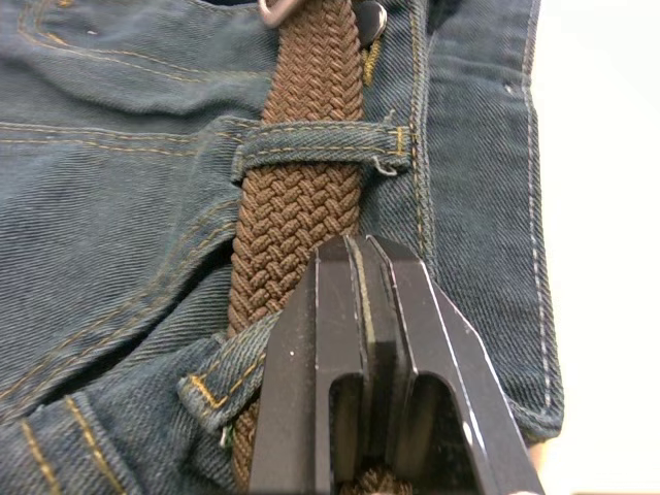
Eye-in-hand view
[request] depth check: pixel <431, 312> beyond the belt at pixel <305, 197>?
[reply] Nope
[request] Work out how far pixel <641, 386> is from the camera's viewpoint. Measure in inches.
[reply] 3.5 inches
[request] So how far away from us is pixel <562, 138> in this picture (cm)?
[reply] 12.1 centimeters
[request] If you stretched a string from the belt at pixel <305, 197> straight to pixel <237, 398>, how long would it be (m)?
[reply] 0.047 meters
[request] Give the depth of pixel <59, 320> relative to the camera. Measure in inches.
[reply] 4.0 inches
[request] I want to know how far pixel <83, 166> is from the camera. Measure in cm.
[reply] 12.7 centimeters
